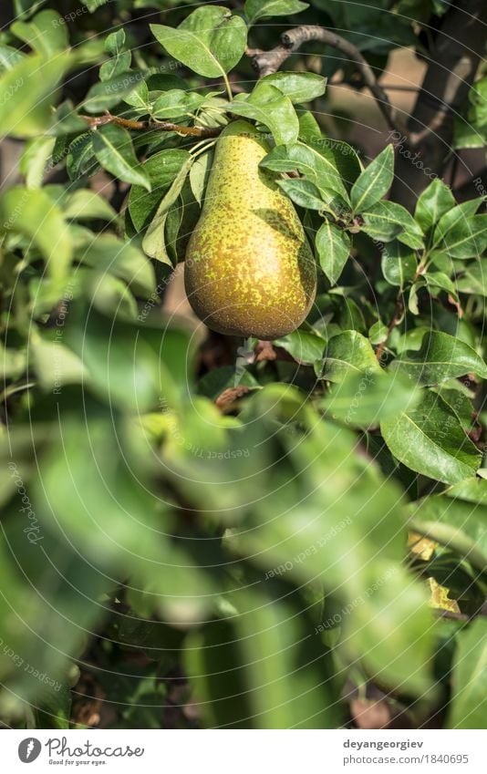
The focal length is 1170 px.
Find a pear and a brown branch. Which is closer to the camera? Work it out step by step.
Pear: at (248, 246), depth ≈ 59.1 cm
Brown branch: at (335, 41), depth ≈ 70.4 cm
Depths: 59.1 < 70.4
Answer: pear
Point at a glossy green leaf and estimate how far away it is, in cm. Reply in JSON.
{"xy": [161, 217], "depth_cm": 62.3}
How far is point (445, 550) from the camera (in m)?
0.66
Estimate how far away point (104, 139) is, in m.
0.55
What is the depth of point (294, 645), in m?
0.44
